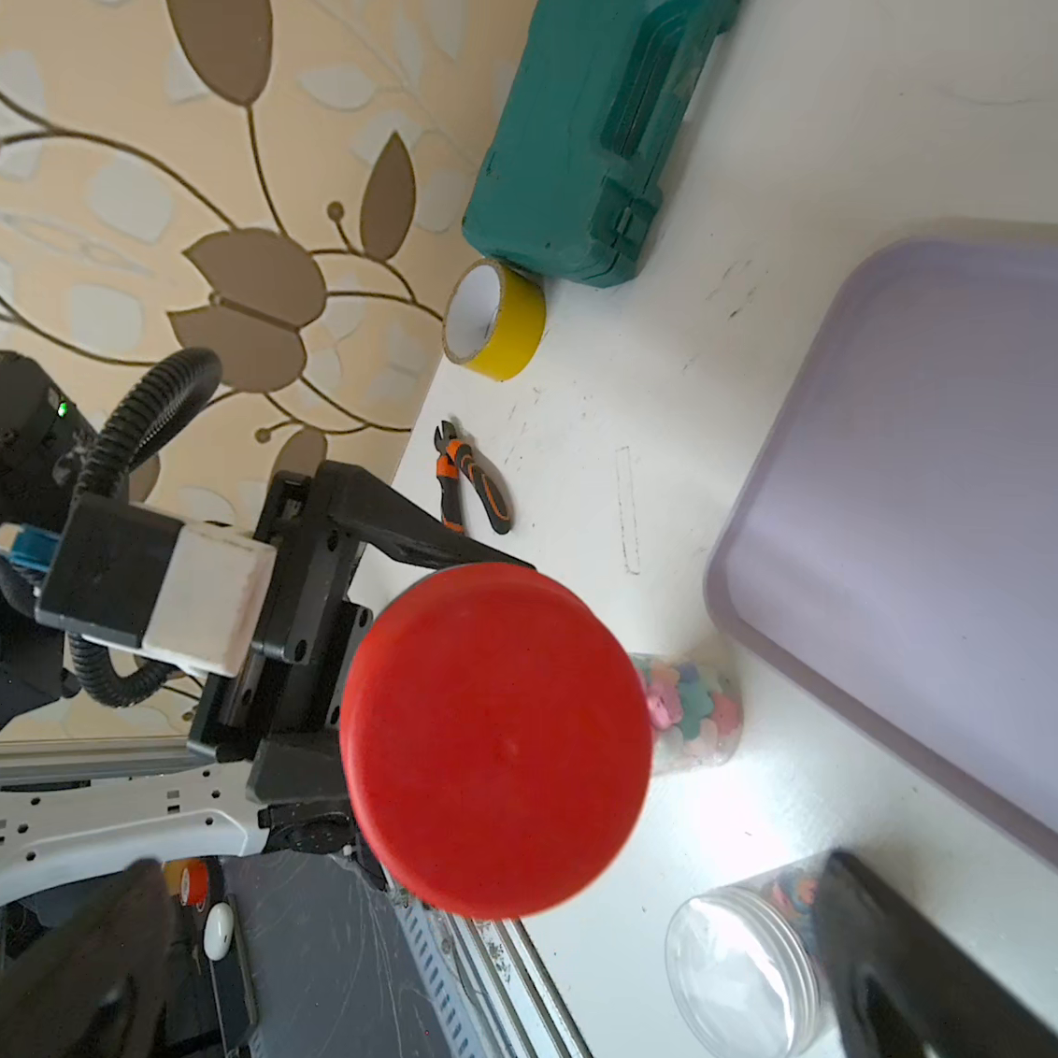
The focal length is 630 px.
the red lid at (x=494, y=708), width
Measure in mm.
59 mm
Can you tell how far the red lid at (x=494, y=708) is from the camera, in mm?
120 mm
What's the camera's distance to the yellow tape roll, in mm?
523 mm
